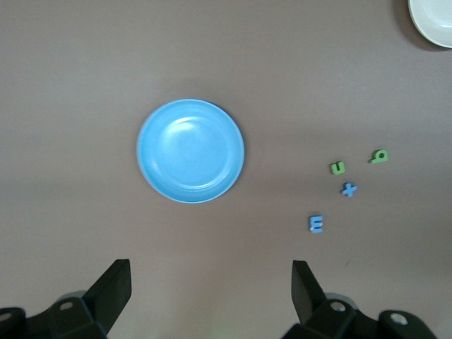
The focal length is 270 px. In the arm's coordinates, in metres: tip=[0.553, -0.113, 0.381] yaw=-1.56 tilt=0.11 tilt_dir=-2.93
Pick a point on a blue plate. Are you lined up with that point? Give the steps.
Blue plate: pixel (191, 148)
Going straight down, the gripper lands at: (218, 165)
Offset right in the picture: about -0.053 m
Offset up in the picture: about 0.034 m
Picture right, in the arm's axes = (cos(yaw), sin(yaw)) = (cos(-1.56), sin(-1.56)) = (0.011, -1.000)
Picture up, in the arm's axes = (-sin(yaw), cos(yaw)) = (1.000, 0.011)
Move = offset right * picture right + offset up * picture up = -0.053 * (0.011, -1.000) + 0.034 * (1.000, 0.011) = (0.033, 0.053) m
New position = tip + move = (0.553, -0.113) + (0.033, 0.053) = (0.586, -0.060) m
Length of the move = sqrt(0.033^2 + 0.053^2) = 0.062 m
Lined up (within 0.02 m)? 0.062 >= 0.02, so no
